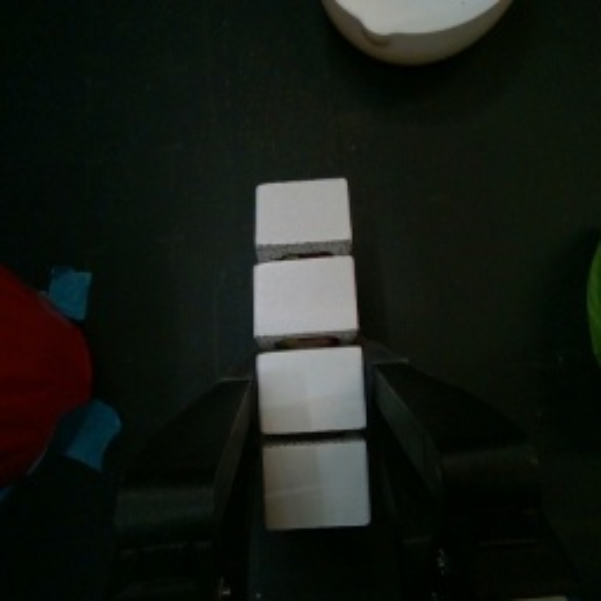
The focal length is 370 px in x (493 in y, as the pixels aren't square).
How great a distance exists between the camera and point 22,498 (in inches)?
6.20

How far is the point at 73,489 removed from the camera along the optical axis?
0.511 ft

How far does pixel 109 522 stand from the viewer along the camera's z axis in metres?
0.152

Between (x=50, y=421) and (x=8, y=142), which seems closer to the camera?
(x=50, y=421)

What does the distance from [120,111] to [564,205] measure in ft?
0.680

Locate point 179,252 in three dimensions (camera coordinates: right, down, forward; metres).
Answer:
(-0.056, -0.017, 0.167)

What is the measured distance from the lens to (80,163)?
18.0cm

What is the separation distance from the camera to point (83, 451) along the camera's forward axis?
0.156 metres

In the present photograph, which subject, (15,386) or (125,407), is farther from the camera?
(125,407)

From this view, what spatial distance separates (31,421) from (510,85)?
8.49 inches

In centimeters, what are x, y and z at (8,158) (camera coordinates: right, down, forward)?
(-14.9, -5.5, 18.4)

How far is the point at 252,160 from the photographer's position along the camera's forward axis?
0.171 m

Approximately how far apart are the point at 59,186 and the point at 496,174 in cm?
20.4

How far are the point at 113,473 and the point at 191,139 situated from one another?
4.65 inches

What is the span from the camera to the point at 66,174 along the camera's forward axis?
180mm

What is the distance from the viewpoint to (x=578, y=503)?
137 millimetres

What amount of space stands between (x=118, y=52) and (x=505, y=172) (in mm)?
193

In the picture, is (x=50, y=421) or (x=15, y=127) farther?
(x=15, y=127)

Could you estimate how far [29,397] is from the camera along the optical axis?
119 millimetres

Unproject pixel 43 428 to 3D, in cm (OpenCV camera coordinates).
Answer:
(-9.2, 3.4, 13.0)
